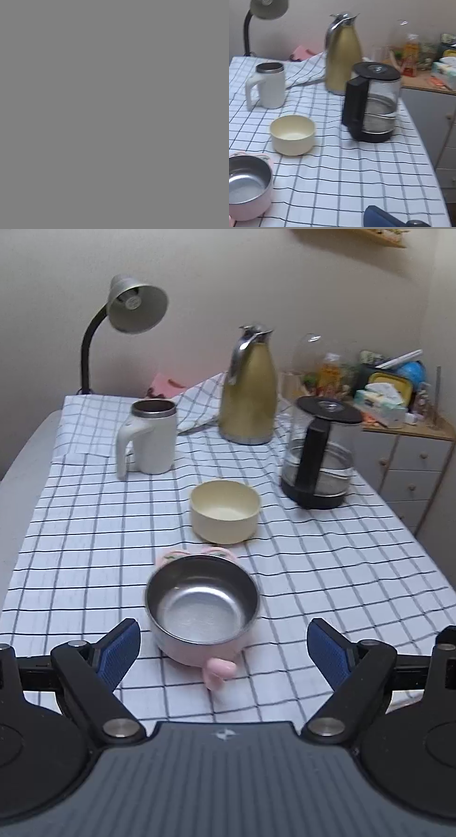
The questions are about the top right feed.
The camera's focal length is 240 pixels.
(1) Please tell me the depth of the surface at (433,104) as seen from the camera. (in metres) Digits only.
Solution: 0.973
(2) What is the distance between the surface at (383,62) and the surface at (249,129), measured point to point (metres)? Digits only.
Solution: 0.646
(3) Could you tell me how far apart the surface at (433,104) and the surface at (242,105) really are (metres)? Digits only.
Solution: 0.751
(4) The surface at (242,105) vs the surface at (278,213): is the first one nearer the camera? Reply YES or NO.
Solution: NO.
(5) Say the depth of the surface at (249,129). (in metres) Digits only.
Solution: 0.630
